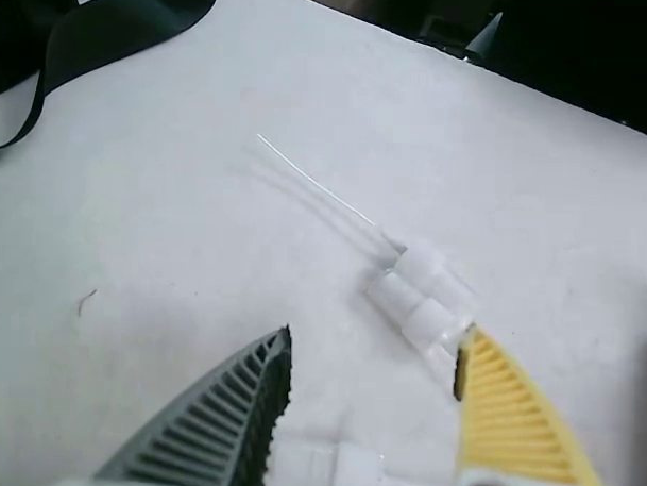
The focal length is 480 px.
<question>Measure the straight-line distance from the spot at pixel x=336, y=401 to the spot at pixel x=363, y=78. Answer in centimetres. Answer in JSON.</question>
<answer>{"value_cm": 25.5}</answer>
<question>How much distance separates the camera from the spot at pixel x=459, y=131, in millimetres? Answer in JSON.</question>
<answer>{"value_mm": 346}</answer>
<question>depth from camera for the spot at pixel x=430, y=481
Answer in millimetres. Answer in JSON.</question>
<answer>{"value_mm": 192}</answer>
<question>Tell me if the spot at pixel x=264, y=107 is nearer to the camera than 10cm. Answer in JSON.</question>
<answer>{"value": false}</answer>
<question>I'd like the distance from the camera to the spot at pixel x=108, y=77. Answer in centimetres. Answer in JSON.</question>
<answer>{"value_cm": 31.8}</answer>
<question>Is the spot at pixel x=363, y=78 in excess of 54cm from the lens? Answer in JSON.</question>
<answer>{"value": false}</answer>
